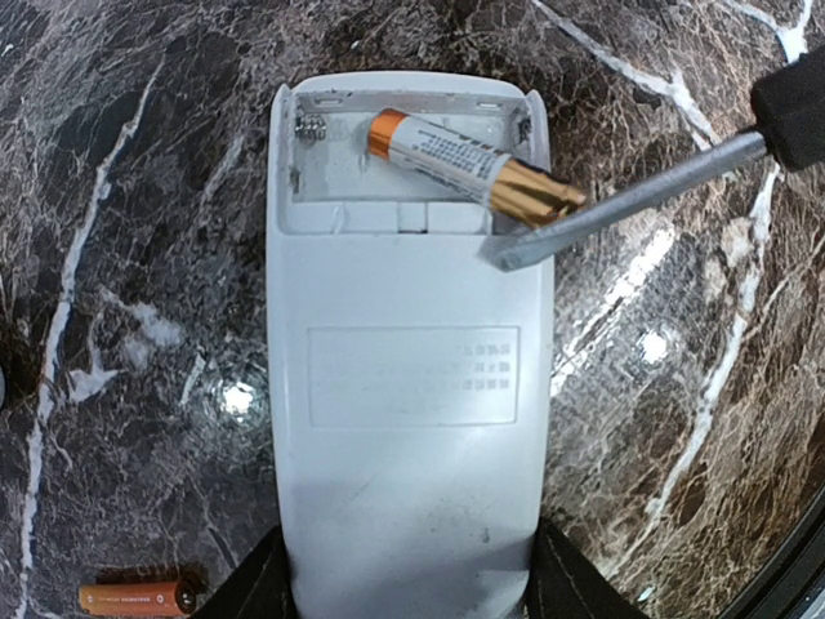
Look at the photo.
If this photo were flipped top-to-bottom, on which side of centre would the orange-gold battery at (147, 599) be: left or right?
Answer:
left
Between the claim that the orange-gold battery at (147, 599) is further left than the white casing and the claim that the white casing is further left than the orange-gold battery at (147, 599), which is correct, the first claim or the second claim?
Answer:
the first claim
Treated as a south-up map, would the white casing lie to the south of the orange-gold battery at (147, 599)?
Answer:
yes
